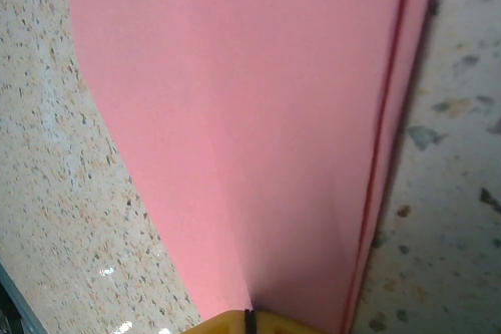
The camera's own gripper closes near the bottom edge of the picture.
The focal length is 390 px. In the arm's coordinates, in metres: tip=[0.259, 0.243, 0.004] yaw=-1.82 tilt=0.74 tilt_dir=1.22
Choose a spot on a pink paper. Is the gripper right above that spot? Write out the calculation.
Pink paper: pixel (235, 62)
Going straight down, the gripper lands at: (260, 329)
Gap right in the picture ≈ -0.003 m
Gap up in the picture ≈ 0.061 m
Picture right, in the arm's axes = (cos(yaw), sin(yaw)) = (cos(-1.82), sin(-1.82)) = (-0.247, -0.969)
Picture up, in the arm's axes = (-sin(yaw), cos(yaw)) = (0.969, -0.247)
Move = gap right × picture right + gap up × picture up = -0.003 × (-0.247, -0.969) + 0.061 × (0.969, -0.247) = (0.060, -0.012) m
New position = tip + move = (0.259, 0.243) + (0.060, -0.012) = (0.319, 0.231) m
Length of the move = √(0.060² + (-0.012)²) = 0.061 m
Lined up (within 0.02 m)? 0.061 ≥ 0.02, so no
